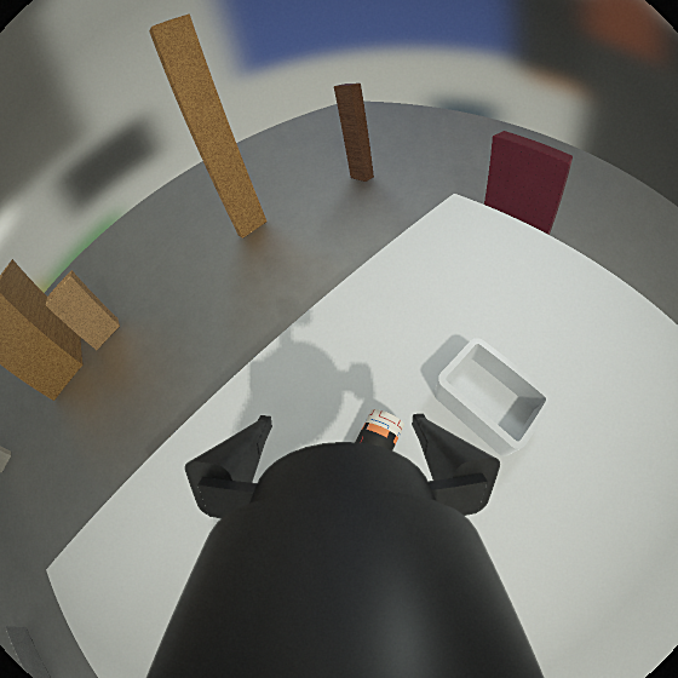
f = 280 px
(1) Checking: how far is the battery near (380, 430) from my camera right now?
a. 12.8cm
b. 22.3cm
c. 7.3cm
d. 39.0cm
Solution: b
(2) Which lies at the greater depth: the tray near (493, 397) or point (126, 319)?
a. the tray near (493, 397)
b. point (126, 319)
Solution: b
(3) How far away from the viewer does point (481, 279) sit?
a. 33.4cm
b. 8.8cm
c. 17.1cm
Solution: a
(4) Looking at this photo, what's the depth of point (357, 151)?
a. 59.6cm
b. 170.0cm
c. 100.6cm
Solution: b
